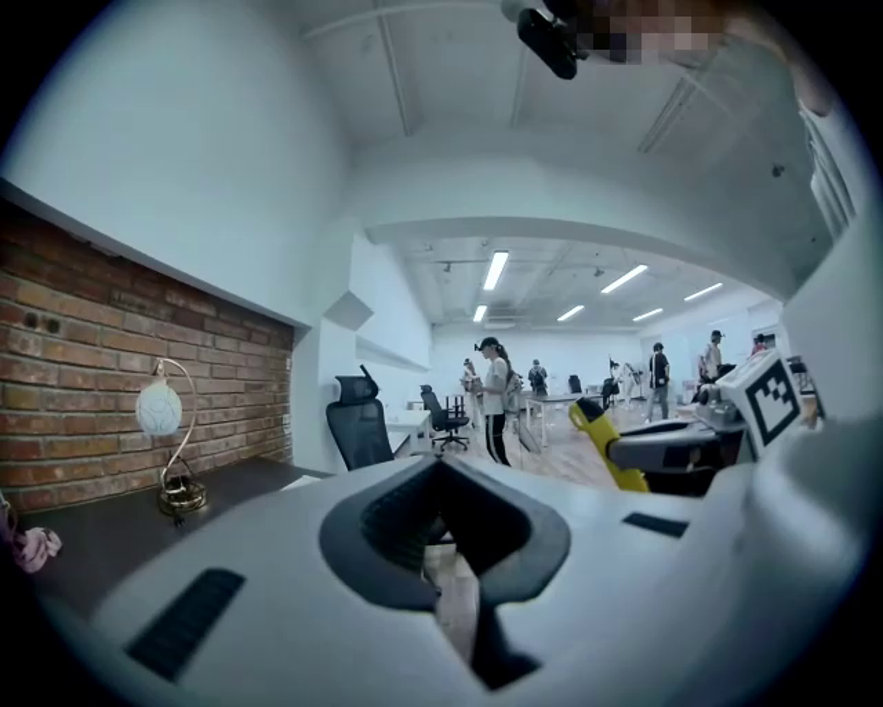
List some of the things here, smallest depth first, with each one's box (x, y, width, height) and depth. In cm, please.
- black office chair: [326, 366, 127, 179], 111.3 cm
- white desk: [385, 410, 47, 43], 177.4 cm
- black office chair: [421, 385, 48, 67], 320.7 cm

